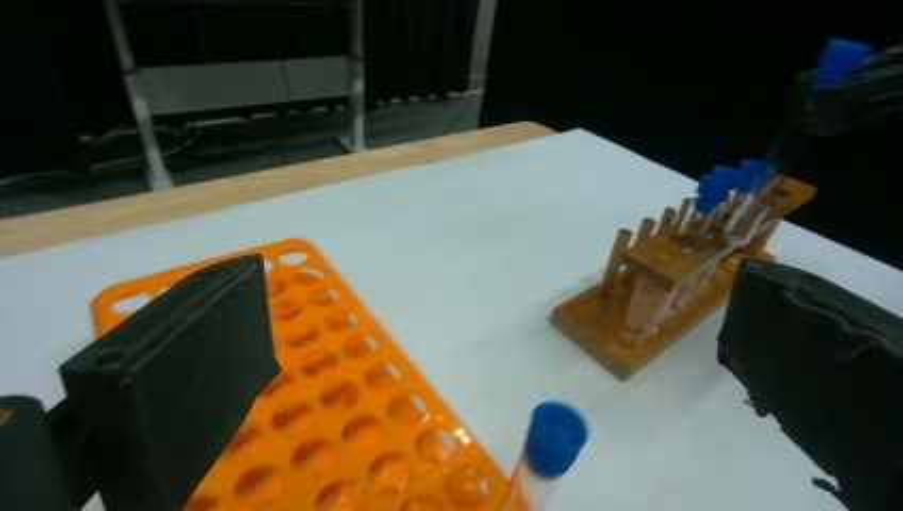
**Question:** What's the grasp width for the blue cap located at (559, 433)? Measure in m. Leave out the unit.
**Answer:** 0.014

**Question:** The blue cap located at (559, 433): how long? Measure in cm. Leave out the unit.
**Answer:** 2.1

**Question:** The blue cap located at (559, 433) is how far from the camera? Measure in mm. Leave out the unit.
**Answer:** 129

